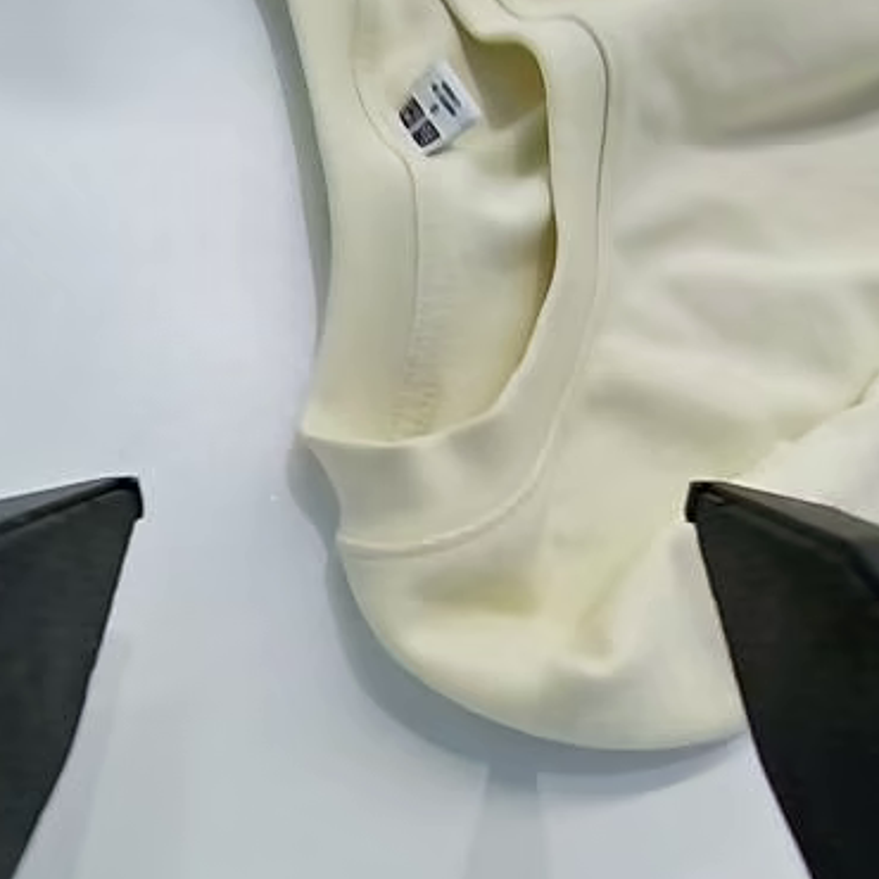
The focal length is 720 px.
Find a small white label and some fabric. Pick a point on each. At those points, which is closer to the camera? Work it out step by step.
Small white label: pixel (435, 112), depth ~ 15.9 cm
Fabric: pixel (799, 214), depth ~ 19.1 cm
Depths: 15.9 < 19.1
Answer: small white label
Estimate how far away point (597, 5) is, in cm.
18.4
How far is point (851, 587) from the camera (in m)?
0.066
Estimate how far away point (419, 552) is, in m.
0.125
